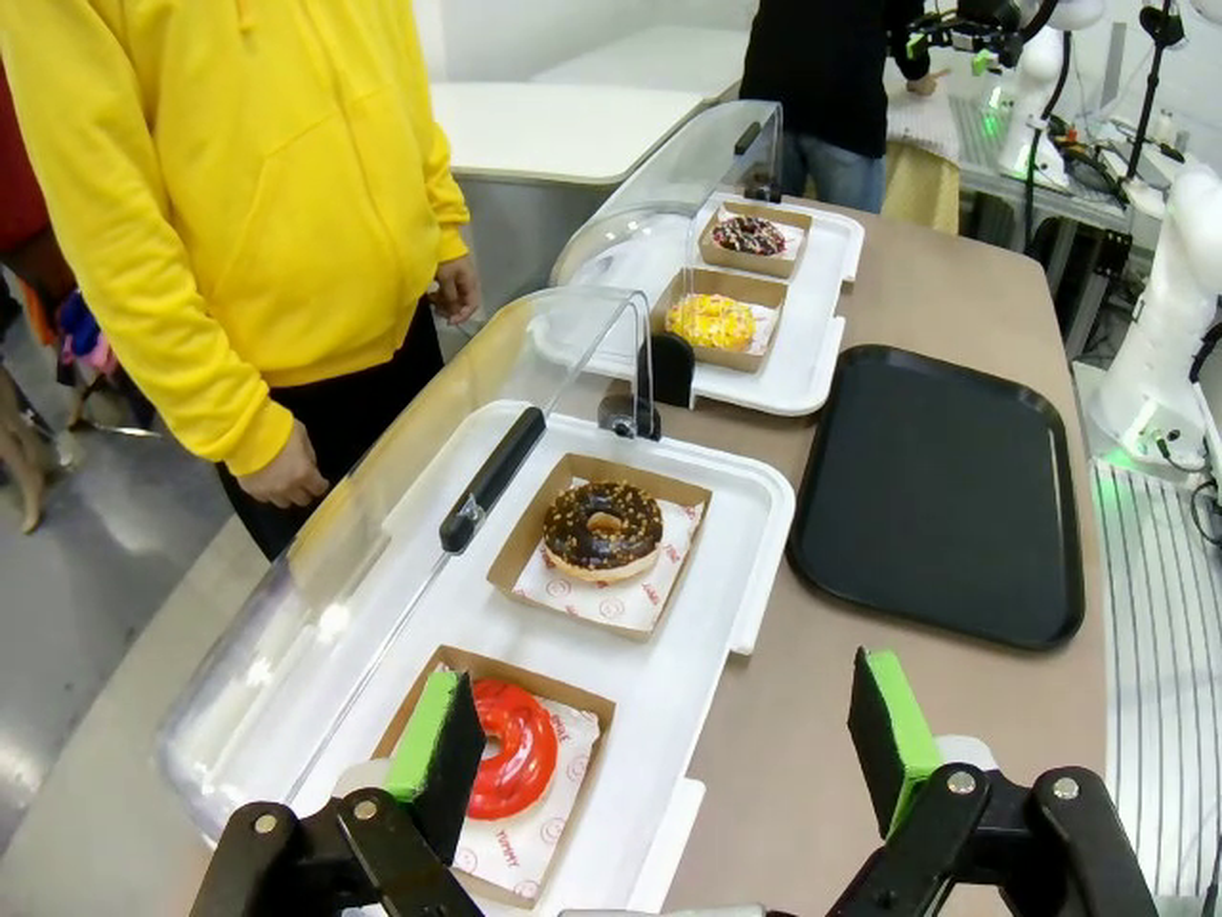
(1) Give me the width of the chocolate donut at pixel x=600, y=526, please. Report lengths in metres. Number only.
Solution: 0.089
